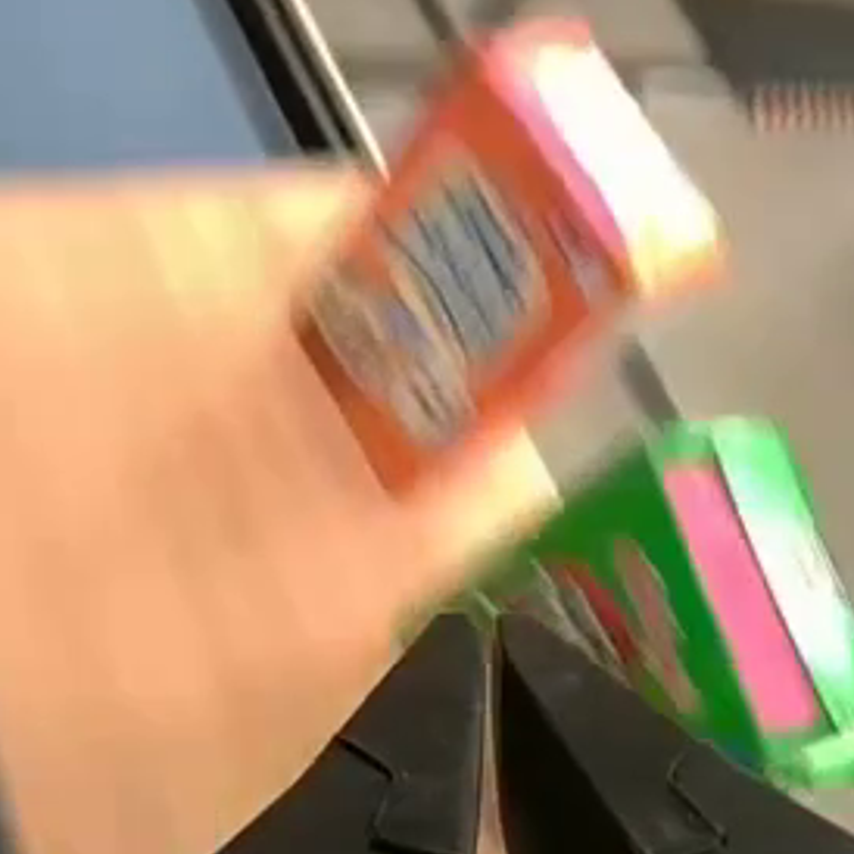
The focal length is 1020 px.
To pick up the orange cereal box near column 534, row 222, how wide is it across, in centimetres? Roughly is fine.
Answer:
around 7 centimetres
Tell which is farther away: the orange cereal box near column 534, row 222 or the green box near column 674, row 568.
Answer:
the orange cereal box
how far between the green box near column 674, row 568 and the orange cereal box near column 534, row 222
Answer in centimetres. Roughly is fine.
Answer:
around 9 centimetres
